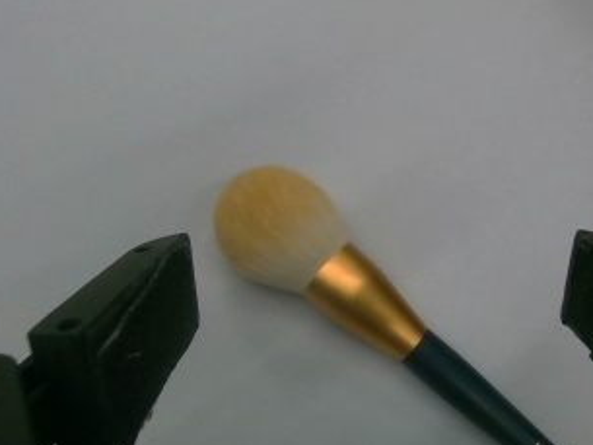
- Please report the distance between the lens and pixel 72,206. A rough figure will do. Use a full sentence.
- Pixel 72,206 is at a depth of 20 centimeters.
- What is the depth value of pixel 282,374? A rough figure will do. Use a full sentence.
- Pixel 282,374 lies at roughly 17 centimeters from the camera.
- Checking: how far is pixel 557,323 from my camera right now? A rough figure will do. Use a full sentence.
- The distance between the lens and pixel 557,323 is 18 centimeters.
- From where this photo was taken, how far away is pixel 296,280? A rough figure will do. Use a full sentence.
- Pixel 296,280 is at a depth of 17 centimeters.
